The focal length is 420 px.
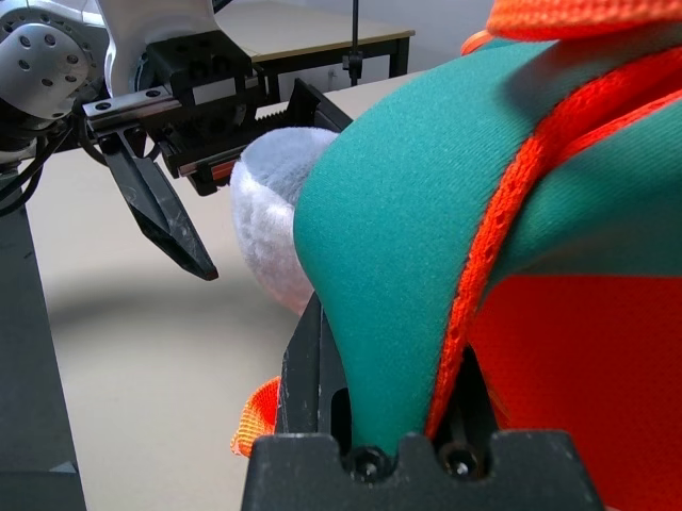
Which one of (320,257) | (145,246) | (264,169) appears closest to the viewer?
(320,257)

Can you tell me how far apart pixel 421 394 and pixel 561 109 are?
49mm

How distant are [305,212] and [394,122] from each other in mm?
24

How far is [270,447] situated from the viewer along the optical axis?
62 millimetres

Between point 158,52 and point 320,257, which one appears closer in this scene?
point 320,257

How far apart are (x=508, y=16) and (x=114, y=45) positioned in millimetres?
185

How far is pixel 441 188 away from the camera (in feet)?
0.22

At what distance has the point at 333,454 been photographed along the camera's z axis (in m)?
0.06

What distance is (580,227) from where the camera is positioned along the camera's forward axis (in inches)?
2.49

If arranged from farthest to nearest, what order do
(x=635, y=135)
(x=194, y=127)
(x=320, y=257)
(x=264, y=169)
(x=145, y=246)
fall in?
(x=145, y=246)
(x=194, y=127)
(x=264, y=169)
(x=320, y=257)
(x=635, y=135)

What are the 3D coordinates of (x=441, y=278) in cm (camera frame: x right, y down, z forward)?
(1.7, 0.4, 6.5)

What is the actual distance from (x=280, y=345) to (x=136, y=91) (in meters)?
0.21

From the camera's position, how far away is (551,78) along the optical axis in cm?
6.5

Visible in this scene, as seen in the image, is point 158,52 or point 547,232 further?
point 158,52

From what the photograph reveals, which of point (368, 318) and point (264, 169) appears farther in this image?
point (264, 169)

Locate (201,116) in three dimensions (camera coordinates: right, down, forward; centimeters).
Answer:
(-6.2, -6.4, 19.6)

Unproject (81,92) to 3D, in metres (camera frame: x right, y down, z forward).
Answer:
(-0.153, -0.097, 0.253)

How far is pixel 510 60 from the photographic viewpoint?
0.07 meters

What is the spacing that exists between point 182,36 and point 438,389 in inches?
7.69

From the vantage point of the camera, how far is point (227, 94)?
19.2cm

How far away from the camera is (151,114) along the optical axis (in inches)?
7.16

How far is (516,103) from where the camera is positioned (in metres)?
0.07
